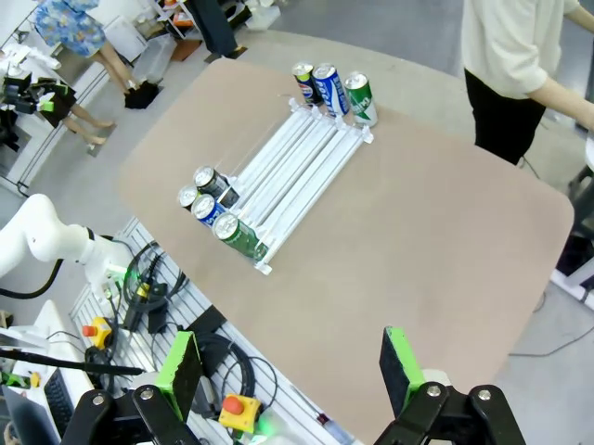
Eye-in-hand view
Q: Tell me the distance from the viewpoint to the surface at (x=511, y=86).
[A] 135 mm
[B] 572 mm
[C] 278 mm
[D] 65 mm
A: [B] 572 mm
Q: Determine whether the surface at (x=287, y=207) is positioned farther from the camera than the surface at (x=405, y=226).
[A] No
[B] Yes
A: [B] Yes
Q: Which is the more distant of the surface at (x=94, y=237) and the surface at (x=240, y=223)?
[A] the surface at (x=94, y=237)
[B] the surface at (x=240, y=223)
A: [A] the surface at (x=94, y=237)
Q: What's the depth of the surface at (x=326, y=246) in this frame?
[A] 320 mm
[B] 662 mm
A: [B] 662 mm
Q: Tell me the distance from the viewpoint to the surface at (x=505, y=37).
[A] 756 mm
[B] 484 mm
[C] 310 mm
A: [B] 484 mm
